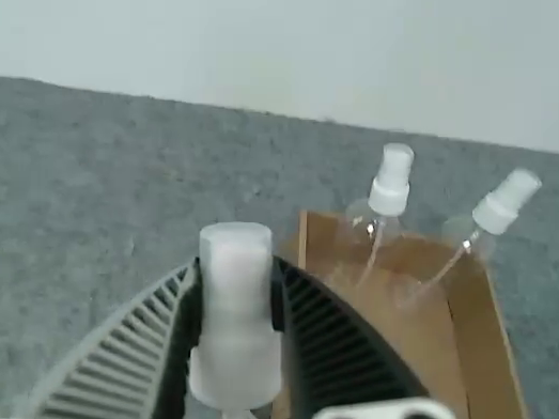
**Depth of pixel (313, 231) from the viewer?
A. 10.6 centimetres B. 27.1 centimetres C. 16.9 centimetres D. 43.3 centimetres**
D. 43.3 centimetres

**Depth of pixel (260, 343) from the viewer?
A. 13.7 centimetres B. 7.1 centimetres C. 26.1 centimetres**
A. 13.7 centimetres

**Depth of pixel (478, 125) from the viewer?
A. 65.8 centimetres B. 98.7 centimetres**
A. 65.8 centimetres

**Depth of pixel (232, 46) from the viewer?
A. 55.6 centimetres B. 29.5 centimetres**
A. 55.6 centimetres

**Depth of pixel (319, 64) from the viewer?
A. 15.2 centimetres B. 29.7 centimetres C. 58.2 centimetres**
C. 58.2 centimetres

